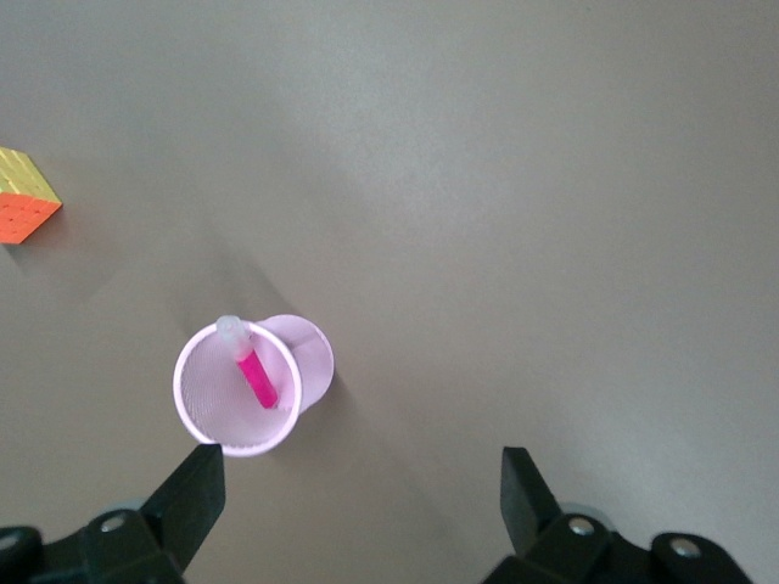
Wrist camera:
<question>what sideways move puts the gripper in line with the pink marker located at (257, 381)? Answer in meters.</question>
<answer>0.091 to the left</answer>
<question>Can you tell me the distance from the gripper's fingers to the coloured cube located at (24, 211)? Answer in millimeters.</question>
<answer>410</answer>
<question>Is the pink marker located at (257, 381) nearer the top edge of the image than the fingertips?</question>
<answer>yes</answer>
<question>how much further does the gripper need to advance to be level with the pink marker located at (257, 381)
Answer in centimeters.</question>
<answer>18.6</answer>
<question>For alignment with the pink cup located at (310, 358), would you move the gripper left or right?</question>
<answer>left</answer>
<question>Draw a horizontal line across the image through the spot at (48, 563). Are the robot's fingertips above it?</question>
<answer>yes</answer>
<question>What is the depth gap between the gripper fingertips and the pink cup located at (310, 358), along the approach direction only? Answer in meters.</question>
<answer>0.189</answer>
